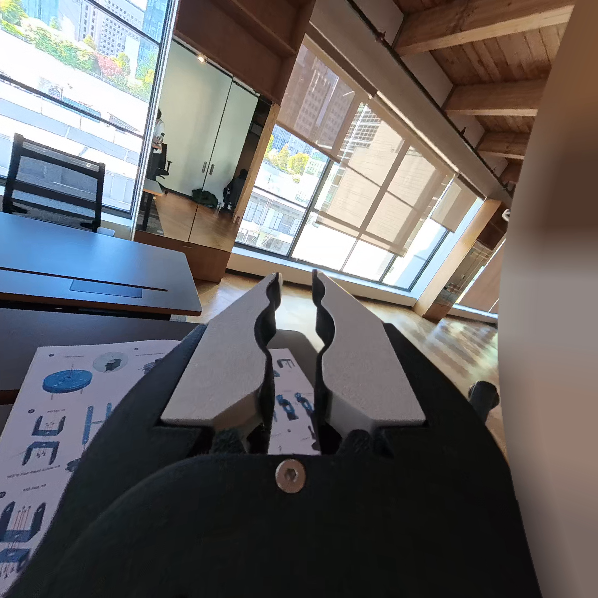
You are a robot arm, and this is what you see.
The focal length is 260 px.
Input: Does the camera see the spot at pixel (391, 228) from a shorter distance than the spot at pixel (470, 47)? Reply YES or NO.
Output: NO
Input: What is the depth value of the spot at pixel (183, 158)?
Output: Estimated at 2.31 metres.
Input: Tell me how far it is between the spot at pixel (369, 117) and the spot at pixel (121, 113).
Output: roughly 2.98 metres
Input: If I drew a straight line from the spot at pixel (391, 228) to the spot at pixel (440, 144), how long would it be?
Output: That's roughly 1.47 metres.
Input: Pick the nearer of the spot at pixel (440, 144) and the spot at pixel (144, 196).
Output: Looks like the spot at pixel (144, 196).
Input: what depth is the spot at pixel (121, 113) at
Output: Around 2.46 metres.
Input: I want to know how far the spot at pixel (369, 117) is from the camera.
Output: It's roughly 3.53 metres from the lens.
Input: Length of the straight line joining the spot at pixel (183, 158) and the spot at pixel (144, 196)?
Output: 0.49 metres
